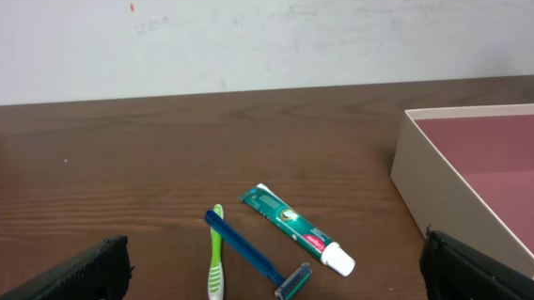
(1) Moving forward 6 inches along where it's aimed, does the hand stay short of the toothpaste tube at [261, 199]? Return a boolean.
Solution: True
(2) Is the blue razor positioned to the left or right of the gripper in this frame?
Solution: The blue razor? right.
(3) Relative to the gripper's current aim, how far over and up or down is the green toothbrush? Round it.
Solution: About 2 inches left and 5 inches down.
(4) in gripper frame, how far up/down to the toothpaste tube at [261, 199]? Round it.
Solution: The gripper should go 5 inches down.
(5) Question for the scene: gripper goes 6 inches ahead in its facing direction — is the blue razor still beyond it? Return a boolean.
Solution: False
